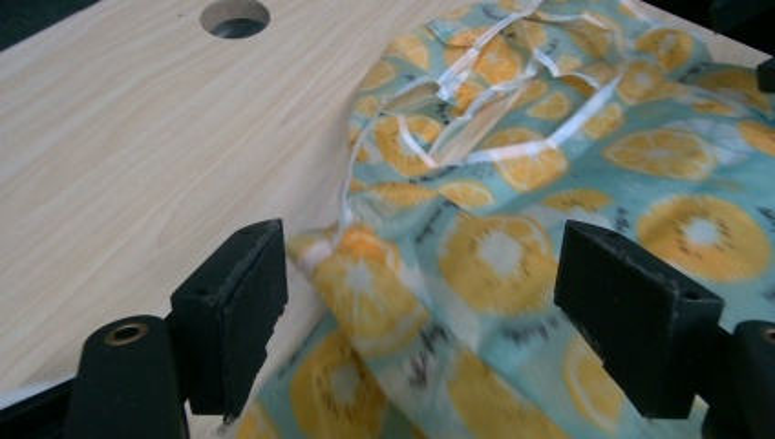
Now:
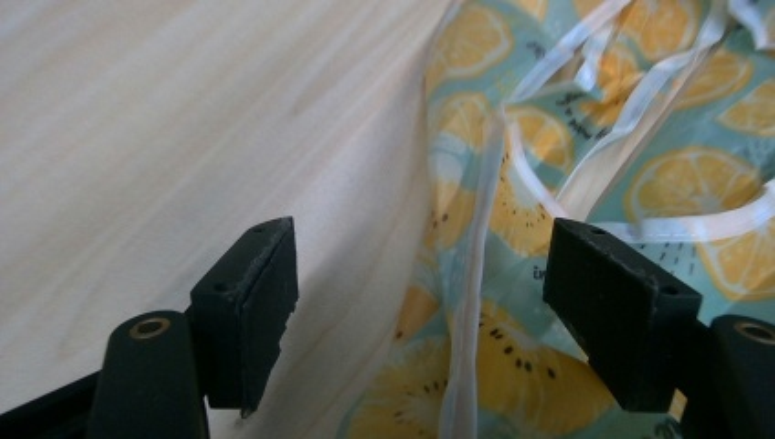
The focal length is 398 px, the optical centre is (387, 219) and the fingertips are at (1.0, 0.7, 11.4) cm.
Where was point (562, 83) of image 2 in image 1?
[427, 95]
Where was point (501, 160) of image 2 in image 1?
[393, 132]
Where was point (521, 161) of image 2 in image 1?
[407, 135]
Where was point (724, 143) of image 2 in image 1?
[530, 124]
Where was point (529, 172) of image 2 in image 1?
[411, 140]
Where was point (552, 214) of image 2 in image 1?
[425, 161]
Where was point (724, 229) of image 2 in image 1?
[507, 154]
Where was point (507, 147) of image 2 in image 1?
[396, 126]
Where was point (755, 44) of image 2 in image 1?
[552, 75]
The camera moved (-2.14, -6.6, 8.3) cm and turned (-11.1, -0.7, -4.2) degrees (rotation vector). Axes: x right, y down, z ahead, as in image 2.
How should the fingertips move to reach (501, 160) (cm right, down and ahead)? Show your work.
Match in image 1: (393, 132)
Lens distortion: small
With the camera's turn undone = (393, 132) rotated by (11.1, 0.7, 4.2) degrees = (408, 47)
Shift in y = 47 − 160 = -113 px
Pixels from centre = 47 − 219 = -172 px
Depth = (focal length × move down − pixels from centre × move ahead) / shift = (398 × (-6.6) − (-172) × 8.3) / (-113) = (-2626.8 − (-1427.6)) / (-113) = -1199.2 / (-113) = 10.6 cm
Right of the camera = (x − centre x) × depth / focal length = (501 − 387) × 10.6 / 398 = 3.0 cm
Down from the camera = (y − centre y) × depth / focal length = (160 − 219) × 10.6 / 398 = -1.6 cm
Offset = (right, down, depth) − fingertips = (3.0, -1.6, 10.6) − (1.0, 0.7, 11.4) = (2.0, -2.3, -0.8) cm
Is that point where the fingertips would close? no
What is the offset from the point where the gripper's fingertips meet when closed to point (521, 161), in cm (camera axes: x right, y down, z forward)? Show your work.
Match in image 1: (407, 135)
Lens distortion: small
With the camera's turn undone = (407, 135) rotated by (11.1, 0.7, 4.2) degrees = (423, 52)
Shift in y = 52 − 161 = -109 px
Pixels from centre = 52 − 219 = -167 px
Depth = (focal length × move down − pixels from centre × move ahead) / shift = (398 × (-6.6) − (-167) × 8.3) / (-109) = (-2626.8 − (-1386.1)) / (-109) = -1240.7 / (-109) = 11.4 cm
Right of the camera = (x − centre x) × depth / focal length = (521 − 387) × 11.4 / 398 = 3.8 cm
Down from the camera = (y − centre y) × depth / focal length = (161 − 219) × 11.4 / 398 = -1.7 cm
Offset = (right, down, depth) − fingertips = (3.8, -1.7, 11.4) − (1.0, 0.7, 11.4) = (2.8, -2.4, 0.0) cm
Is that point where the fingertips would close? no
